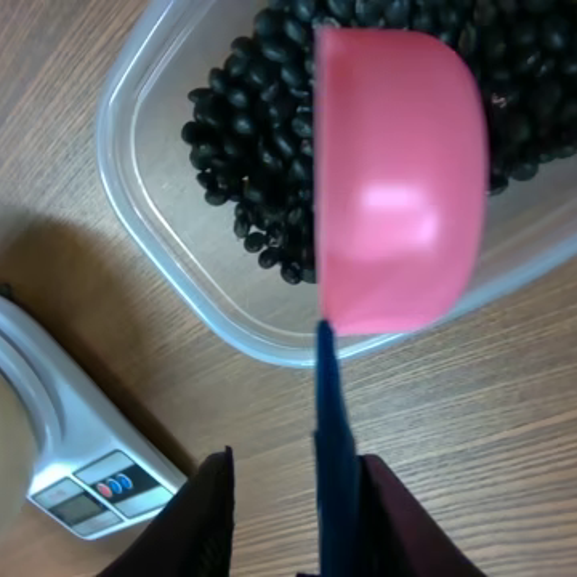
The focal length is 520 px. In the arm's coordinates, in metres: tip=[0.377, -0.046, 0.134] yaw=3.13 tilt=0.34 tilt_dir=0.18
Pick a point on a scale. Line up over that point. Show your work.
Scale: at (106, 481)
Spot straight below the gripper: (413, 215)
Error right in the image ≈ -0.185 m
Error up in the image ≈ -0.214 m
Image right, in the arm's axes = (cos(yaw), sin(yaw)) = (cos(3.13), sin(3.13)) = (-1.000, 0.012)
Image up, in the arm's axes = (-sin(yaw), cos(yaw)) = (-0.012, -1.000)
Move = error right × image right + error up × image up = -0.185 × (-1.000, 0.012) + (-0.214) × (-0.012, -1.000) = (0.188, 0.212) m
Target = tip + move = (0.377, -0.046) + (0.188, 0.212) = (0.565, 0.166) m
Distance to move = √(0.188² + 0.212²) = 0.283 m
Already lined up (within 0.02 m)? 0.283 ≥ 0.02, so no
